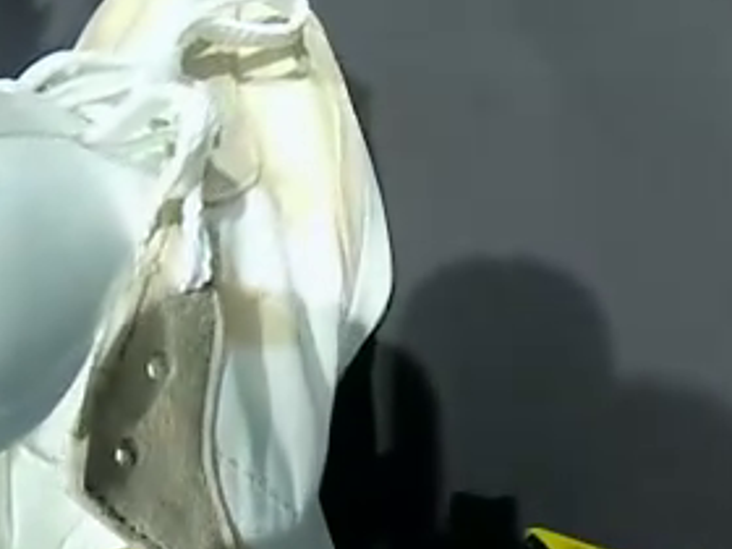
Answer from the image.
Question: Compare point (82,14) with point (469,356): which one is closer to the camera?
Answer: Looks like point (469,356).

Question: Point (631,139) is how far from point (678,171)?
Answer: I'd say 0.023 m.

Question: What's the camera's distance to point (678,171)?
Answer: I'd say 0.192 m.

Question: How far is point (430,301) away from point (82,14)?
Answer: My estimate is 0.214 m.

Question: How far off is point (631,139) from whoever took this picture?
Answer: Point (631,139) sits about 0.196 m away.

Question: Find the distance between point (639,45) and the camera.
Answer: Somewhere near 0.207 m.

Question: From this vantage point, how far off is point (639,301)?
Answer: It's roughly 0.180 m from the lens.

